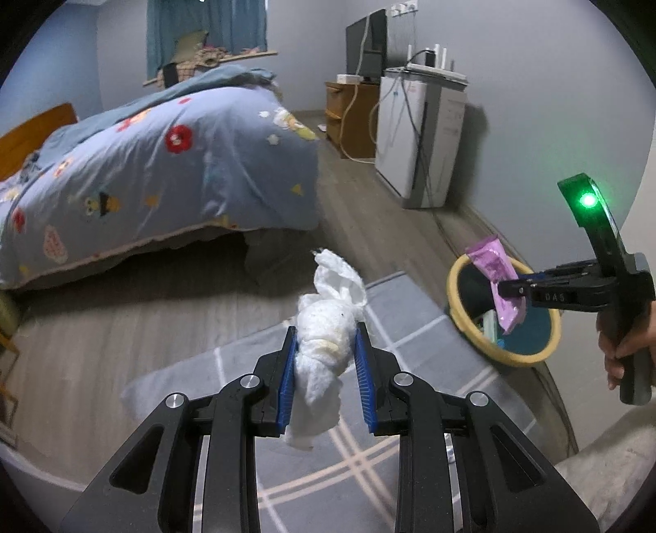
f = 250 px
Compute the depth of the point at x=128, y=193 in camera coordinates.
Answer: Approx. 50.4 centimeters
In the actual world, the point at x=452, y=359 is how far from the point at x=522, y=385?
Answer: Approx. 41.4 centimeters
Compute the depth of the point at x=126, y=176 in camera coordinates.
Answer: Approx. 48.1 centimeters
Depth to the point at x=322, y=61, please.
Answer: Approx. 223.5 centimeters
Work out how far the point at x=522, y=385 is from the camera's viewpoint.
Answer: Approx. 48.3 centimeters
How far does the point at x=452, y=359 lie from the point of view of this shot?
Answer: Approx. 33.1 centimeters
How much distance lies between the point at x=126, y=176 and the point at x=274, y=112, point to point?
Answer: Approx. 43.3 centimeters
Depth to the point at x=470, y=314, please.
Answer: Approx. 55.6 centimeters
